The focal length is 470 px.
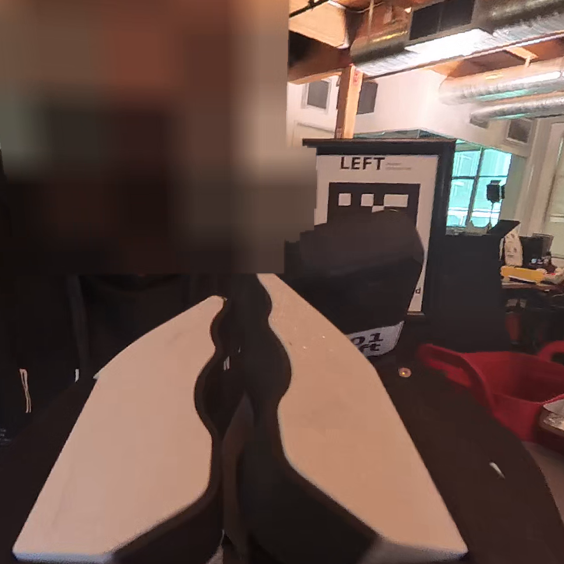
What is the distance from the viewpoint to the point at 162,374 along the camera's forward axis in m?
0.093

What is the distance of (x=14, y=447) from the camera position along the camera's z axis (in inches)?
2.92

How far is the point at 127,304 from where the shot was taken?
375 mm

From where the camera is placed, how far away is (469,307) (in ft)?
4.158

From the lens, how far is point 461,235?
52.24 inches

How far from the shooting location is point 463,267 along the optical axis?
4.244 feet
